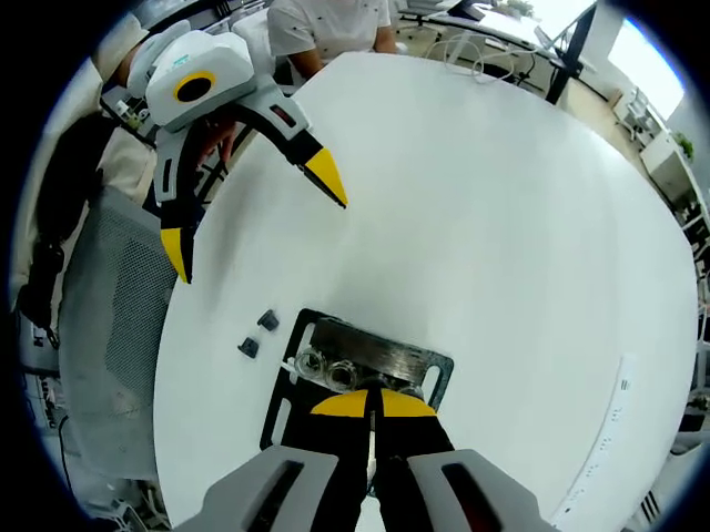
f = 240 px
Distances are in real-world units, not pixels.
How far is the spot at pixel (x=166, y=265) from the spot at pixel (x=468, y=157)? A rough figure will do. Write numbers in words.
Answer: four hundred nine millimetres
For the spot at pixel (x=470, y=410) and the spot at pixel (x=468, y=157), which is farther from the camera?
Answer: the spot at pixel (x=468, y=157)
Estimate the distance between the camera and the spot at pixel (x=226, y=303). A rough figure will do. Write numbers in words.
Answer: two hundred eleven millimetres
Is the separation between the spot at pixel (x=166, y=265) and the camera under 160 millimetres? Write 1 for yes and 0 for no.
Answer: 0
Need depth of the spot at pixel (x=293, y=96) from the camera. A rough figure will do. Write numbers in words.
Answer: two hundred eighty-nine millimetres
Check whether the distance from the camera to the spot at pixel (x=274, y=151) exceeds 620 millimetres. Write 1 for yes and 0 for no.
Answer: 0
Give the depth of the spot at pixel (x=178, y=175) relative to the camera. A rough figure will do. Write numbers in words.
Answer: one hundred twenty-one millimetres
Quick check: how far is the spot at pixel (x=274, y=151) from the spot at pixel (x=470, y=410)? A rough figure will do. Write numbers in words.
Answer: three hundred sixty-three millimetres
